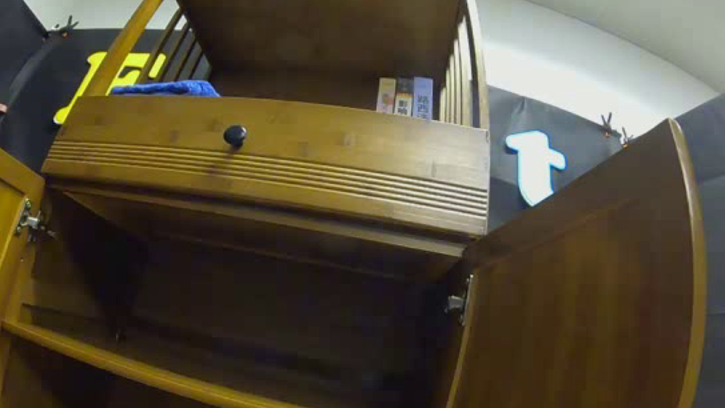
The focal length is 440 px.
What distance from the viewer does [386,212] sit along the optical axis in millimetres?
441

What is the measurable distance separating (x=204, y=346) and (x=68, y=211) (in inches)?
14.42

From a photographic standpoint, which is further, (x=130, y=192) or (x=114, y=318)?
(x=114, y=318)

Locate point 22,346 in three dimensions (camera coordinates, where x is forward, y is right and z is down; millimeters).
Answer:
(414, -460, 213)

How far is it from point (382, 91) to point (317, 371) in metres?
0.601

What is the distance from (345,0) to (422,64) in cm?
23.6

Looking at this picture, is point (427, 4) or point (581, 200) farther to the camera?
point (427, 4)

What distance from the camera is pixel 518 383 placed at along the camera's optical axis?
0.829 feet

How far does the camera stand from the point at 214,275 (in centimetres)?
74.9

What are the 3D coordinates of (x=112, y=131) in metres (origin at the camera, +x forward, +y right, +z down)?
(0.484, -0.318, -0.120)

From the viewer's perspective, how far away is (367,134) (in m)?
0.491

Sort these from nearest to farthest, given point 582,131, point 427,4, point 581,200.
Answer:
point 581,200 → point 427,4 → point 582,131

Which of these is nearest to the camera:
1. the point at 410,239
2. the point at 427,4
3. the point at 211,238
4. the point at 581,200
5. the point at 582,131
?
the point at 581,200

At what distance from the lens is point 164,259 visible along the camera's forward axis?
0.755 meters

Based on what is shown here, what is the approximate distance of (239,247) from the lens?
0.629 m

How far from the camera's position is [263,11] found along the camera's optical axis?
0.821 m

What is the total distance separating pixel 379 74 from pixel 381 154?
0.562 m

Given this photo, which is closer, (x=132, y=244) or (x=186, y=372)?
(x=186, y=372)

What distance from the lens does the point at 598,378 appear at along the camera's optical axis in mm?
179

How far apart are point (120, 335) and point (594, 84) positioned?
2.003m

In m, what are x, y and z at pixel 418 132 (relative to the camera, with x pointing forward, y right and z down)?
(0.495, 0.068, -0.095)

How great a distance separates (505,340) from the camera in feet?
0.966

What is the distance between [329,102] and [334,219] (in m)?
0.588
